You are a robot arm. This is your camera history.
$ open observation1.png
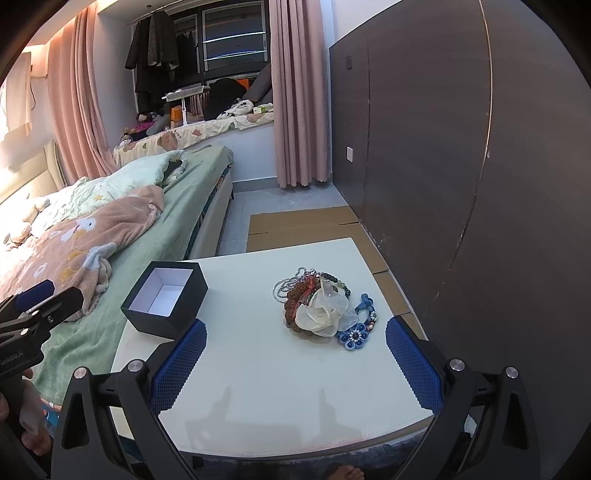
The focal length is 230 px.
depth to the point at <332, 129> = 1.6 m.
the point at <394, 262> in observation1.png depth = 1.0 m.
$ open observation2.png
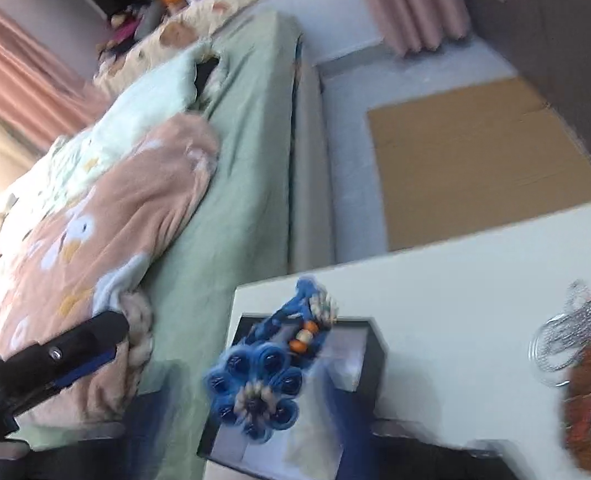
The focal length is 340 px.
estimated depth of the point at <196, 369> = 0.3 m.
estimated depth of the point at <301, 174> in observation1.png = 1.7 m.
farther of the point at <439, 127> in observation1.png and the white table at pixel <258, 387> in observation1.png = The point at <439, 127> in observation1.png.
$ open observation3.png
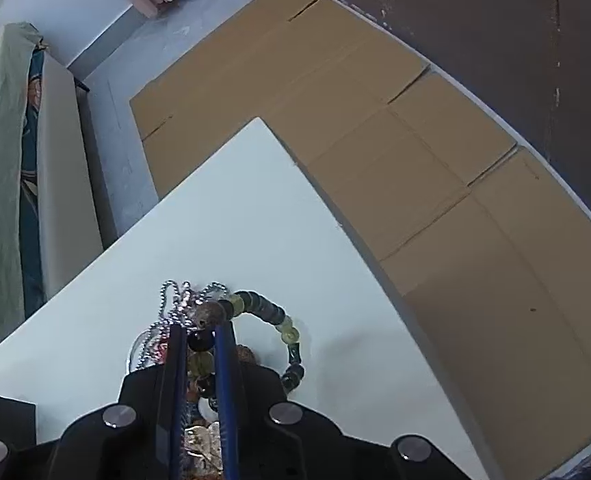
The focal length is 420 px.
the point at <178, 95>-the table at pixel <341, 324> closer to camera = The table at pixel <341, 324>.
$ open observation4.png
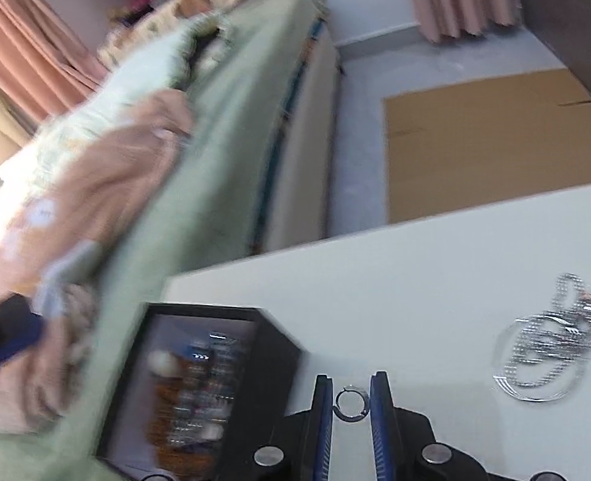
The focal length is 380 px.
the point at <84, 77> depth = 1.6 m.
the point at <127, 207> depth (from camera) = 0.5 m.
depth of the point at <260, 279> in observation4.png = 0.3 m.
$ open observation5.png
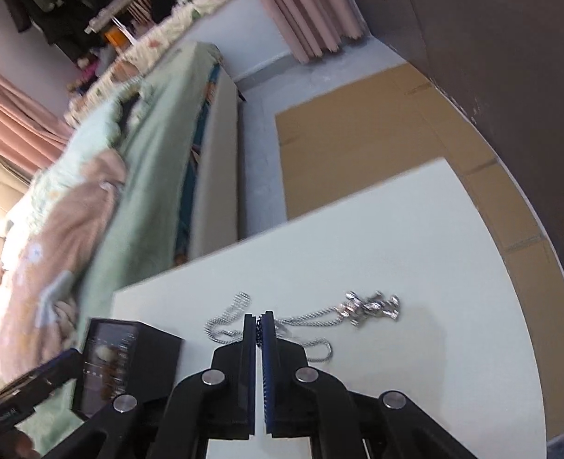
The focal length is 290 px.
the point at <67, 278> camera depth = 0.4 m.
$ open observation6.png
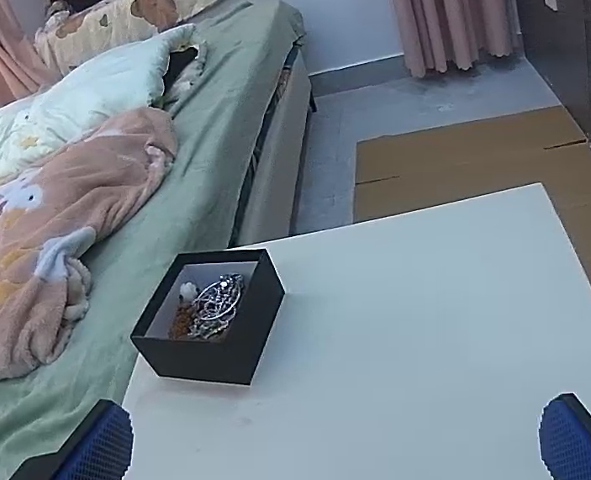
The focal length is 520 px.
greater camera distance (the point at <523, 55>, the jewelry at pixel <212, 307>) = The point at <523, 55>.
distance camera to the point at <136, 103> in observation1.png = 1.8 m.
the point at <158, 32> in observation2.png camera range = 1.4 m.
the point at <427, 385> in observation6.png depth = 0.4 m.
